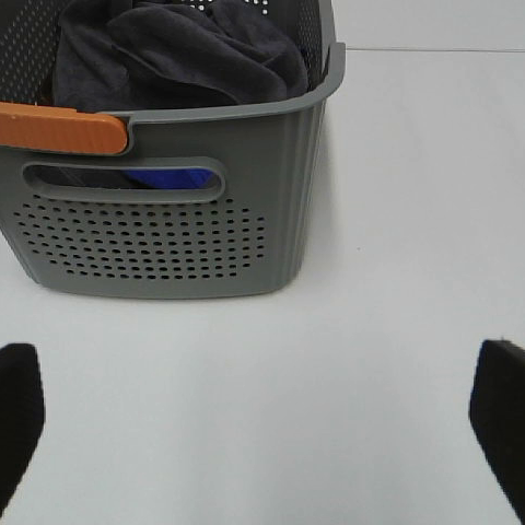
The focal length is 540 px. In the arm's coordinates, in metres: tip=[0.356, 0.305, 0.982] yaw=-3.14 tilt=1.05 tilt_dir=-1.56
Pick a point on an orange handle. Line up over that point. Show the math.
Orange handle: at (13, 123)
Where the gripper would land: below the picture
Gap right in the picture: about -0.130 m
Gap up in the picture: about 0.180 m
Picture right, in the arm's axes = (cos(yaw), sin(yaw)) = (cos(-3.14), sin(-3.14)) = (-1.000, -0.002)
Picture up, in the arm's axes = (-sin(yaw), cos(yaw)) = (0.002, -1.000)
Move = gap right * picture right + gap up * picture up = -0.130 * (-1.000, -0.002) + 0.180 * (0.002, -1.000) = (0.130, -0.180) m
Target = tip + move = (0.356, 0.305) + (0.130, -0.180) = (0.486, 0.125) m
Length of the move = sqrt(0.130^2 + (-0.180)^2) = 0.222 m
Lined up before the move (within 0.02 m)? 0.222 >= 0.02, so no
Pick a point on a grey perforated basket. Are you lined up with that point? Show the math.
Grey perforated basket: at (163, 218)
Where the gripper would land: below the picture
Gap right in the picture: about -0.060 m
Gap up in the picture: about 0.184 m
Picture right, in the arm's axes = (cos(yaw), sin(yaw)) = (cos(-3.14), sin(-3.14)) = (-1.000, -0.002)
Picture up, in the arm's axes = (-sin(yaw), cos(yaw)) = (0.002, -1.000)
Move = gap right * picture right + gap up * picture up = -0.060 * (-1.000, -0.002) + 0.184 * (0.002, -1.000) = (0.060, -0.184) m
Target = tip + move = (0.356, 0.305) + (0.060, -0.184) = (0.416, 0.121) m
Length of the move = sqrt(0.060^2 + (-0.184)^2) = 0.194 m
Lined up (within 0.02 m)? 0.194 >= 0.02, so no
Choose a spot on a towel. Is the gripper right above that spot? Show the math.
Towel: at (179, 55)
Where the gripper would land: below the picture
Gap right in the picture: about -0.071 m
Gap up in the picture: about 0.403 m
Picture right, in the arm's axes = (cos(yaw), sin(yaw)) = (cos(-3.14), sin(-3.14)) = (-1.000, -0.002)
Picture up, in the arm's axes = (-sin(yaw), cos(yaw)) = (0.002, -1.000)
Move = gap right * picture right + gap up * picture up = -0.071 * (-1.000, -0.002) + 0.403 * (0.002, -1.000) = (0.072, -0.403) m
Target = tip + move = (0.356, 0.305) + (0.072, -0.403) = (0.428, -0.098) m
Length of the move = sqrt(0.072^2 + (-0.403)^2) = 0.409 m
Lined up (within 0.02 m)? 0.409 >= 0.02, so no
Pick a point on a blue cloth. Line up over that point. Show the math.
Blue cloth: at (167, 178)
Where the gripper would land: below the picture
Gap right in the picture: about -0.058 m
Gap up in the picture: about 0.207 m
Picture right, in the arm's axes = (cos(yaw), sin(yaw)) = (cos(-3.14), sin(-3.14)) = (-1.000, -0.002)
Picture up, in the arm's axes = (-sin(yaw), cos(yaw)) = (0.002, -1.000)
Move = gap right * picture right + gap up * picture up = -0.058 * (-1.000, -0.002) + 0.207 * (0.002, -1.000) = (0.058, -0.207) m
Target = tip + move = (0.356, 0.305) + (0.058, -0.207) = (0.414, 0.098) m
Length of the move = sqrt(0.058^2 + (-0.207)^2) = 0.215 m
Lined up before the move (within 0.02 m)? 0.215 >= 0.02, so no
